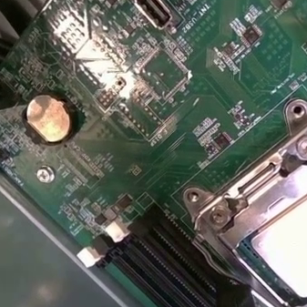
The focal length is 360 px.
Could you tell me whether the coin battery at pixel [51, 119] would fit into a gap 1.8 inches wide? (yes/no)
Yes
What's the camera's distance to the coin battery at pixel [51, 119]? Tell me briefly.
About 5.9 inches from the camera.
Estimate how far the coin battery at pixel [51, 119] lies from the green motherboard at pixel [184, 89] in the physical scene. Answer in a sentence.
That's roughly 2.3 inches.
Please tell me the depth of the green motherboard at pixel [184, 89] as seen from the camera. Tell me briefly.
5.5 inches.
